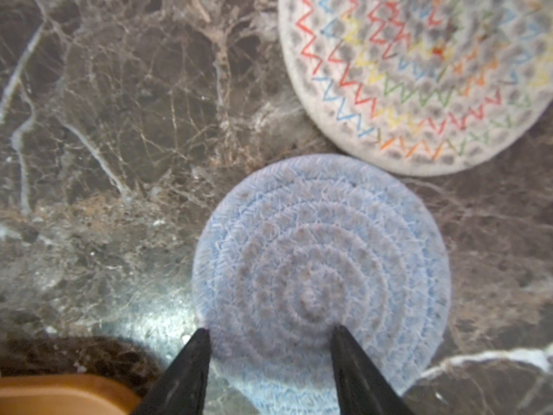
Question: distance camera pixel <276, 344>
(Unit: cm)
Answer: Maybe 9.7 centimeters.

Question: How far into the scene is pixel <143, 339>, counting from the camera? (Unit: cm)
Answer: It's about 10.2 centimeters away.

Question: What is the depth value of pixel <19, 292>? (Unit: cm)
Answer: That's 10.0 centimeters.

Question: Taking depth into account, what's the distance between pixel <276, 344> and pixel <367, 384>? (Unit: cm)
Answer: About 4.2 centimeters, straight-line.

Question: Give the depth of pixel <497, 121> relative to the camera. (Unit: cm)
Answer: I'd say 8.7 centimeters.

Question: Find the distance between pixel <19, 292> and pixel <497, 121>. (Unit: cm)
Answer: Around 20.5 centimeters, point to point.

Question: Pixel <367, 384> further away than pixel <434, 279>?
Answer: no

